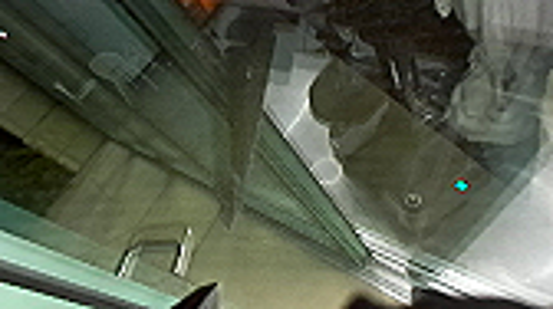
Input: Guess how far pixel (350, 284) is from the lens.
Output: About 1.39 meters.
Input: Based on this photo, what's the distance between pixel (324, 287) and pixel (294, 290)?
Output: About 0.15 meters.
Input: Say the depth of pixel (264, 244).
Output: It's about 1.58 meters away.
